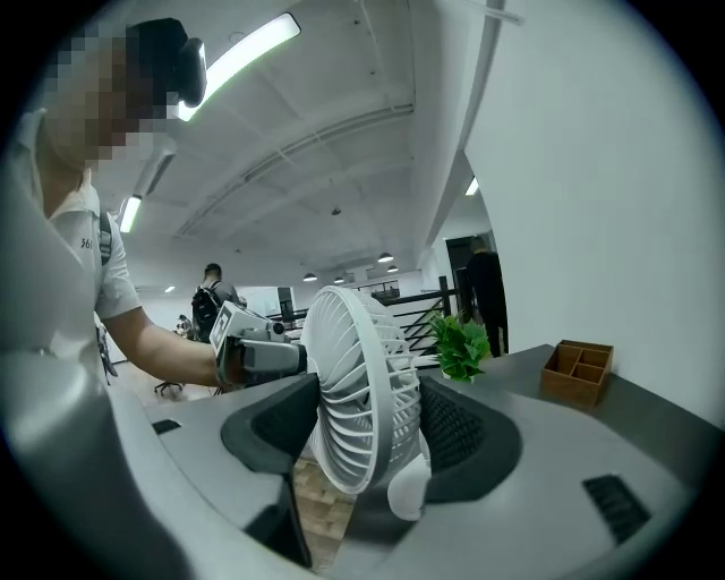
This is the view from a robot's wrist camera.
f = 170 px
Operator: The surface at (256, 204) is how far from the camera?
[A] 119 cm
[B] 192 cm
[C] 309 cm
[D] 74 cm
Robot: C
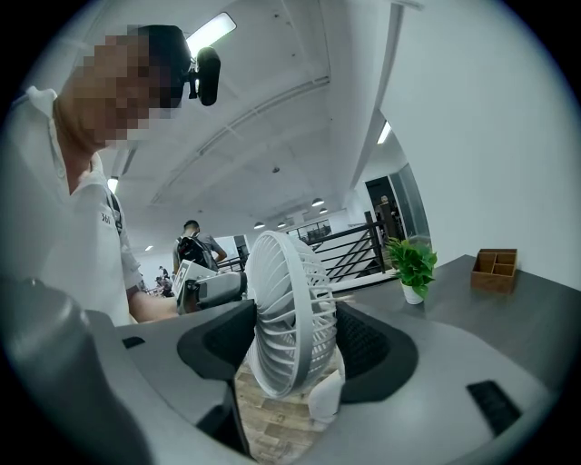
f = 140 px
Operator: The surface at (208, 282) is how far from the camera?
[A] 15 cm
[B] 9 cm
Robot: A
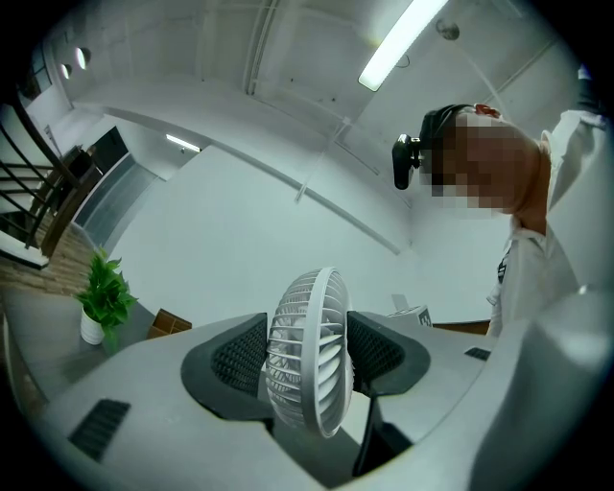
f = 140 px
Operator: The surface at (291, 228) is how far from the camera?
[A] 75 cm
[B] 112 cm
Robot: B
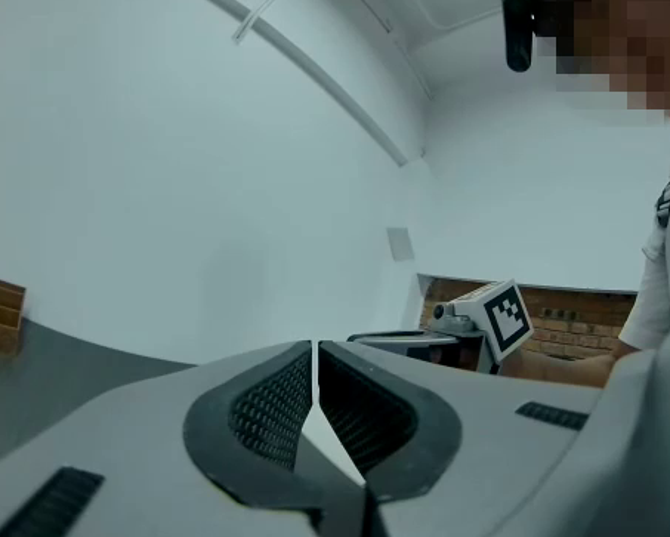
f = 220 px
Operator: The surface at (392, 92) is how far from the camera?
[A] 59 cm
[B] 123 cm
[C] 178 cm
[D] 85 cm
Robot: B
